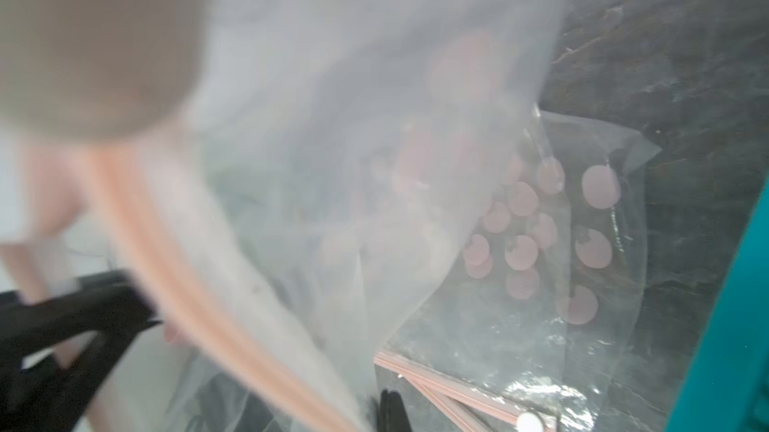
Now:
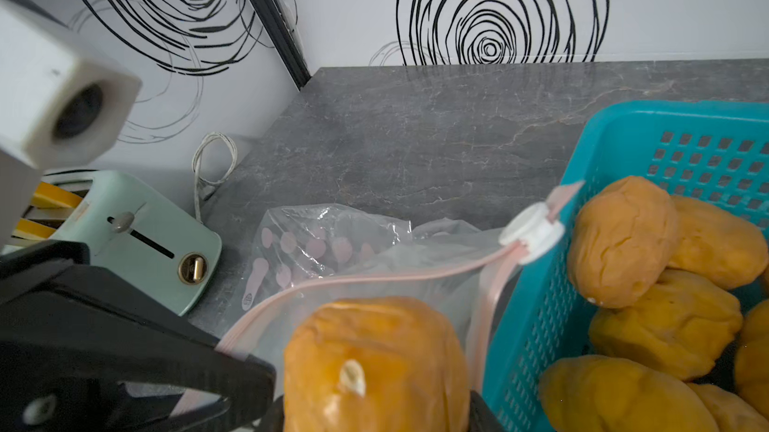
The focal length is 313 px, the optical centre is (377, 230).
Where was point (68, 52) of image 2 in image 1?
moved
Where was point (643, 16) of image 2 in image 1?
out of view
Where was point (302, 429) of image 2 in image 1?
moved
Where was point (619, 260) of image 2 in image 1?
out of view
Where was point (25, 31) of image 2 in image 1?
moved
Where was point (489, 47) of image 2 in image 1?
out of view
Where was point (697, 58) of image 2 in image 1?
out of view
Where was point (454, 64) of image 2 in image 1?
out of view
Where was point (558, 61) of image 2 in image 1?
out of view
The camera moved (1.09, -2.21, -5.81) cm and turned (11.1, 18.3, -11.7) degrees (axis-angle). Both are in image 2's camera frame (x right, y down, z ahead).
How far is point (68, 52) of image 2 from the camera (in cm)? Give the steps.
In image 1: it moved, so can't triangulate
Estimated depth ≈ 7.2 cm
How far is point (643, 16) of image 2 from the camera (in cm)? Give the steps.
In image 1: out of view, so can't triangulate
Estimated depth ≈ 37.7 cm
